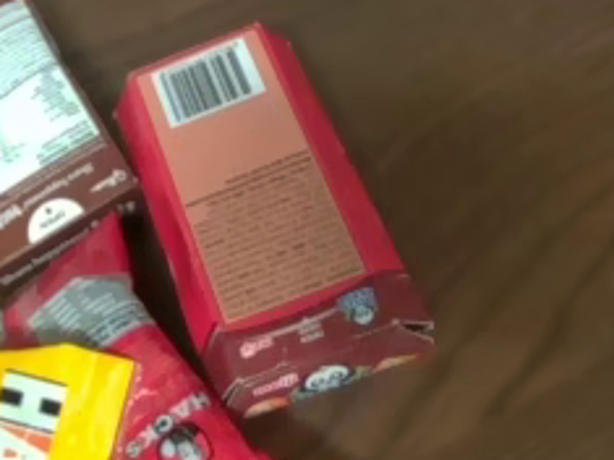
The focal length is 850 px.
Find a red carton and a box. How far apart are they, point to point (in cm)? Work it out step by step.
Red carton: pixel (299, 299), depth ≈ 29.3 cm
Box: pixel (32, 171), depth ≈ 35.6 cm
Gap in the image plane ≈ 11.9 cm
Depth gap = 35.6 − 29.3 = 6.3 cm
Total distance = √(gap in the image plane² + depth gap²) = √(11.9² + 6.3²) = 13.5 cm
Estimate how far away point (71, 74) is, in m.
0.406
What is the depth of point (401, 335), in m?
0.291
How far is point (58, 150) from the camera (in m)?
0.357
